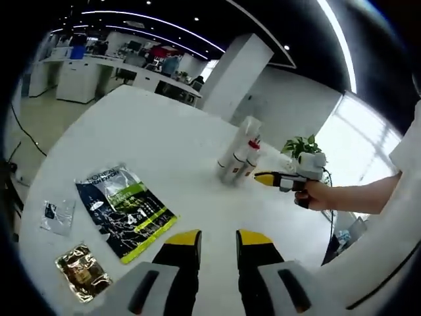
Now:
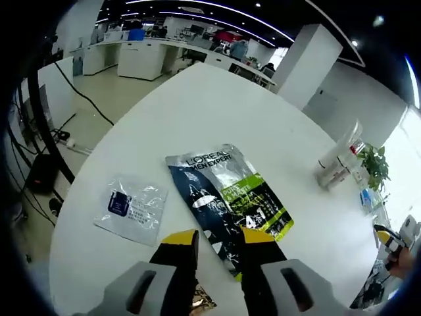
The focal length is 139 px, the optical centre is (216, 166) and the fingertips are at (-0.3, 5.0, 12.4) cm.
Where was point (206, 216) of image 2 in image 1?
[98, 216]
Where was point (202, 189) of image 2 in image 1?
[96, 198]
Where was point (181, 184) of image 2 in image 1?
[83, 195]
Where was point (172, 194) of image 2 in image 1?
[78, 203]
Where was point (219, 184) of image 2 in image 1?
[107, 193]
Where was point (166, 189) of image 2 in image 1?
[74, 199]
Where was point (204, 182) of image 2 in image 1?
[97, 193]
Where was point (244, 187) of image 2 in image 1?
[126, 193]
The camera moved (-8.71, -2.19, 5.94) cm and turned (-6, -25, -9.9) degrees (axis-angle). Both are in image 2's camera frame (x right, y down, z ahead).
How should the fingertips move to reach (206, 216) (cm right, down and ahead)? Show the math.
In image 1: (98, 216)
Lens distortion: too large to triangulate
Depth by eye ≈ 13.0 cm
Right of the camera ≈ -1.0 cm
Down from the camera ≈ 4.9 cm
Offset = (right, down, depth) − fingertips = (-1.0, 4.9, 13.0) − (-0.3, 5.0, 12.4) = (-0.7, -0.1, 0.6) cm
Would closing now pinch that exact spot? maybe
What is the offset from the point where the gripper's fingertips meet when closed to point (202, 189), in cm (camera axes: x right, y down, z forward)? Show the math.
In image 1: (96, 198)
Lens distortion: too large to triangulate
Depth by eye ≈ 14.6 cm
Right of the camera = (x − centre x) × depth ÷ focal length = (202 − 216) × 14.6 ÷ 139 = -1.5 cm
Down from the camera = (y − centre y) × depth ÷ focal length = (189 − 166) × 14.6 ÷ 139 = 2.4 cm
Offset = (right, down, depth) − fingertips = (-1.5, 2.4, 14.6) − (-0.3, 5.0, 12.4) = (-1.2, -2.6, 2.2) cm
Would closing now pinch that exact spot? no
